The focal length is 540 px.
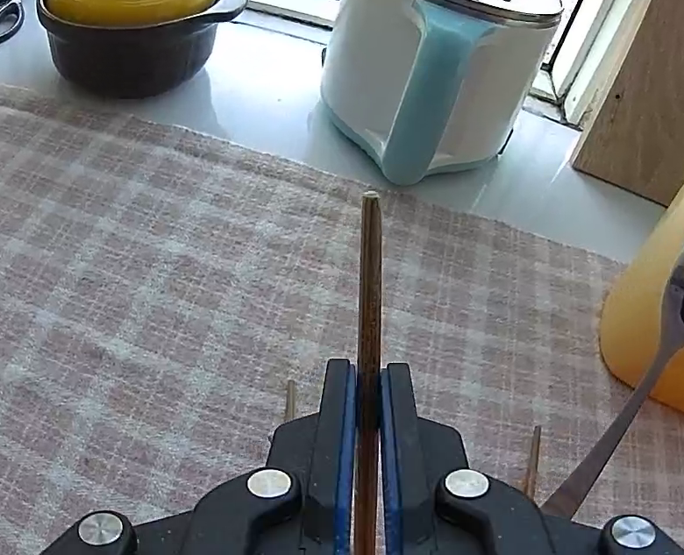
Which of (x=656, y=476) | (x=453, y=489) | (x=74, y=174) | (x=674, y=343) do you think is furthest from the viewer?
(x=74, y=174)

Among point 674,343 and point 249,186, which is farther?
point 249,186

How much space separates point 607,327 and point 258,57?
38.9 centimetres

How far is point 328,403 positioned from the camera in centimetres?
10.3

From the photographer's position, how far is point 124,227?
0.325 meters

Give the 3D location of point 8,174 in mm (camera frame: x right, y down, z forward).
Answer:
(-239, -69, 328)

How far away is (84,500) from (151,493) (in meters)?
0.034

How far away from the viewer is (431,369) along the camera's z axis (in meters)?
0.309

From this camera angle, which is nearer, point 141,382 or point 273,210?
point 141,382

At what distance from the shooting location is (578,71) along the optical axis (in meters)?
0.502

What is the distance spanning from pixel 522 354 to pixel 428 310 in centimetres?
6.7

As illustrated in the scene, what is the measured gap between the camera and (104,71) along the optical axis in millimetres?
370

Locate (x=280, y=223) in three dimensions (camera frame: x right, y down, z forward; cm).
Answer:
(-4.1, -3.6, 35.4)

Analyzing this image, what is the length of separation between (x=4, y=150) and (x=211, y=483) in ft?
0.939

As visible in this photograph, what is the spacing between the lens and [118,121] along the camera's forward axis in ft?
1.253

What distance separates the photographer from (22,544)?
0.655 feet

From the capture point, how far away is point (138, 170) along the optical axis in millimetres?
356

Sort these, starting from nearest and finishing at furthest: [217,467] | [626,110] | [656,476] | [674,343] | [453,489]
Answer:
[453,489] < [674,343] < [217,467] < [656,476] < [626,110]

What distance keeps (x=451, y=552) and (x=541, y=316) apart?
0.304m

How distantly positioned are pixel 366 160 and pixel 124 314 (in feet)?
0.721

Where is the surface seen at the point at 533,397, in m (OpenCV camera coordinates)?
(0.116, 0.075, 0.310)

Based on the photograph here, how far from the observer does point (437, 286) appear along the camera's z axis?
34.9cm

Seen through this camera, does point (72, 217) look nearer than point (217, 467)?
No
